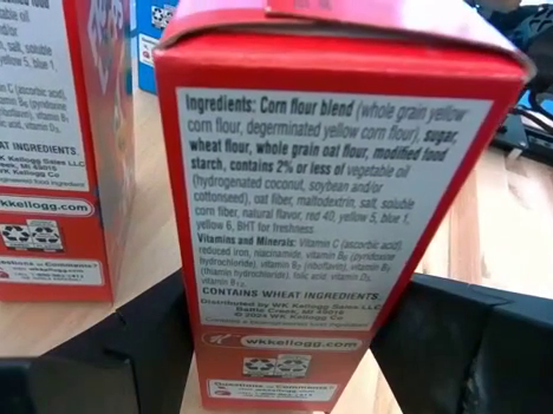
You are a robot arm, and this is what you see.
Q: Which way should the end effector shift to line up with the box @ (1, 76), left or right?
A: Left
Q: What's the depth to the box @ (1, 76)?
A: About 0.077 meters
